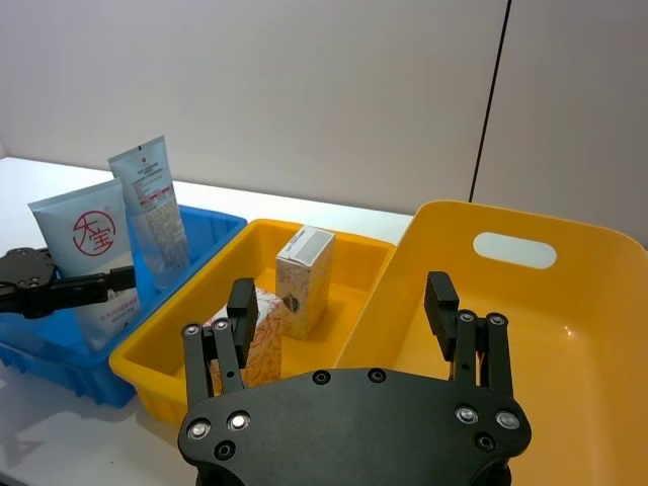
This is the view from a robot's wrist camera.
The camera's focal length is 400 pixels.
- what depth is the handle cutout seen at [514, 250] at
- 54.6 centimeters.
- how far away is the point at [519, 289] from the camera in this shot
- 43.3 centimeters.
- Camera-to-point at [177, 194] range?
- 69.9 centimeters.
- what is distance between the point at [592, 231] and the handle cutout seen at [514, 250]
- 18.0 centimeters.
- How much distance lies between the point at [519, 289] and the point at [177, 194], point to point?
- 55.9 centimeters.
- How far back from the lens is the point at [170, 294]?
- 37.1 centimeters.
- Is the point at [36, 17] nearer the camera than the point at [166, 159] is? (yes/no)
- No.
